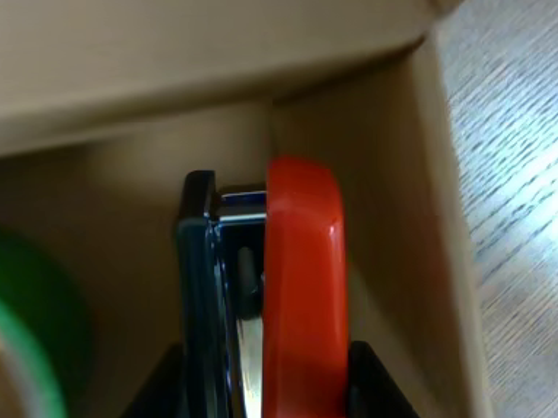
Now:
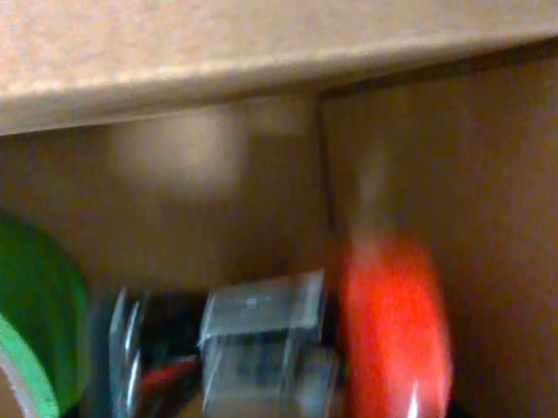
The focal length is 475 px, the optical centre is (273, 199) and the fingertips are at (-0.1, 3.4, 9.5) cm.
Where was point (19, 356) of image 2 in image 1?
[19, 342]
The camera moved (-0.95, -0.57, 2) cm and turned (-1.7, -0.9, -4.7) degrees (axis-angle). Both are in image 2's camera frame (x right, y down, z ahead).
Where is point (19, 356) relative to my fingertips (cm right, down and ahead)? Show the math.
Same point in image 1: (19, 342)
Lens distortion: small
With the camera's turn undone = (19, 342) rotated by (1.7, 0.9, 4.7) degrees = (20, 305)
Disparity in y = 305 − 356 = -51 px
Pixels from centre = 305 − 199 = 106 px
Depth = (focal length × move down − pixels from centre × move ahead) ÷ disparity = (475 × (-0.57) − 106 × 2) ÷ (-51) = (-270.75 − 212) ÷ (-51) = -482.75 ÷ (-51) = 9.5 cm
Right of the camera = (x − centre x) × depth ÷ focal length = (19 − 273) × 9.5 ÷ 475 = -5.1 cm
Down from the camera = (y − centre y) × depth ÷ focal length = (356 − 199) × 9.5 ÷ 475 = 3.1 cm
Offset = (right, down, depth) − fingertips = (-5.1, 3.1, 9.5) − (-0.1, 3.4, 9.5) = (-5.0, -0.3, 0.0) cm
Is that point where the fingertips would close? no
